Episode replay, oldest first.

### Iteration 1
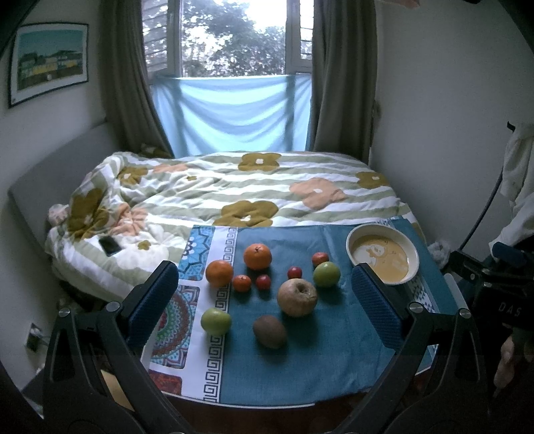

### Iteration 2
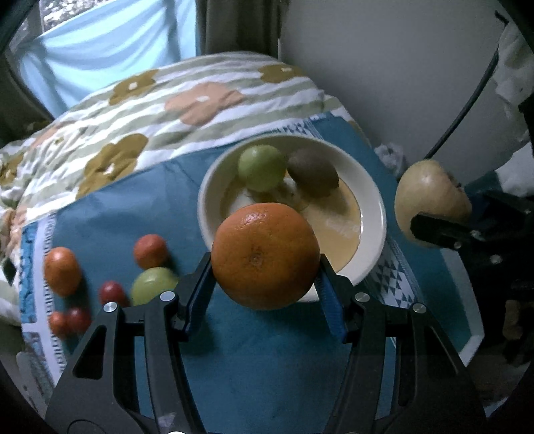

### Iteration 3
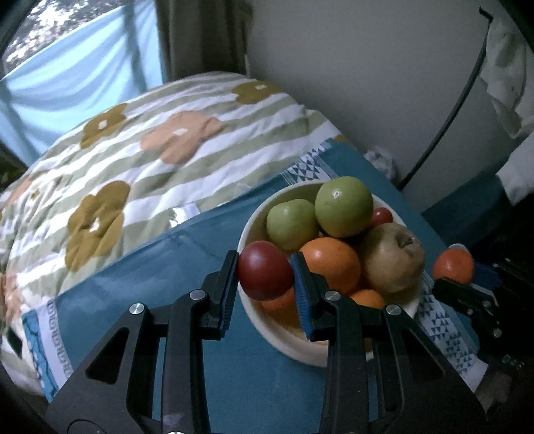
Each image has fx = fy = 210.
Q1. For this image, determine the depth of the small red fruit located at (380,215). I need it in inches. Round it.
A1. About 8 inches from the camera.

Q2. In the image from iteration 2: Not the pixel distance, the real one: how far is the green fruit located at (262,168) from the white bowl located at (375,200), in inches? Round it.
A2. Around 5 inches, point to point.

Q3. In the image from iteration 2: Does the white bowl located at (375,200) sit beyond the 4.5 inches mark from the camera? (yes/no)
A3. yes

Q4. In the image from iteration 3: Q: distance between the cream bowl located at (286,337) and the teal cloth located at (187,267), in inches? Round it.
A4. It comes to 5 inches.

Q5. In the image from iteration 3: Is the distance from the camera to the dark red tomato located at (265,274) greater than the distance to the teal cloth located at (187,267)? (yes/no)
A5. no

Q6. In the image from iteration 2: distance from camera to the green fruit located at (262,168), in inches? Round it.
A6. Somewhere near 8 inches.

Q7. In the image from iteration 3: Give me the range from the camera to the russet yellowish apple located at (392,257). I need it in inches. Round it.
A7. Somewhere near 6 inches.

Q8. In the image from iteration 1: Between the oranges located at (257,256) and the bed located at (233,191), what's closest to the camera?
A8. The nearer one is the oranges.

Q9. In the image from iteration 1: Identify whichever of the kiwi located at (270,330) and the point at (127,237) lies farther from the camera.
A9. The point at (127,237) is the farther one.

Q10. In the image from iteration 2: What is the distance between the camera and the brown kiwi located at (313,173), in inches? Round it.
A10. Depth: 9 inches.

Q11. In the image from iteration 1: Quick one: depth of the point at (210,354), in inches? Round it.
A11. It's roughly 11 inches from the lens.

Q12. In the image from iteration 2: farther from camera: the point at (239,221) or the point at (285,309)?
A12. the point at (285,309)

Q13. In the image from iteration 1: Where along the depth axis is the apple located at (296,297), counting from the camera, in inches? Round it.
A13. It's about 12 inches away.

